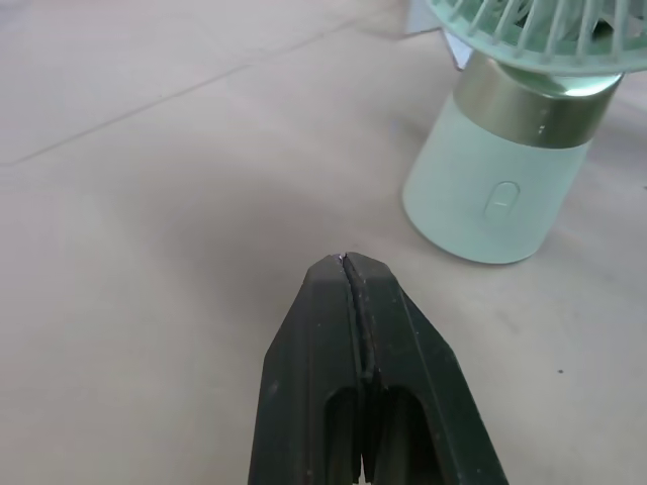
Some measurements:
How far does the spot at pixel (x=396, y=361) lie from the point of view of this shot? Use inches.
2.4 in
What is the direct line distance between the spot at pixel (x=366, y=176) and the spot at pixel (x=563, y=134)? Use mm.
100 mm
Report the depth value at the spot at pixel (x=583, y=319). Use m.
0.178 m
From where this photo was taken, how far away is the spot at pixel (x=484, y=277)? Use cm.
19.1 cm
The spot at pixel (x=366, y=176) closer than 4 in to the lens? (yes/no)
no
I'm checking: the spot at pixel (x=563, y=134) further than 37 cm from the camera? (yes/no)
no
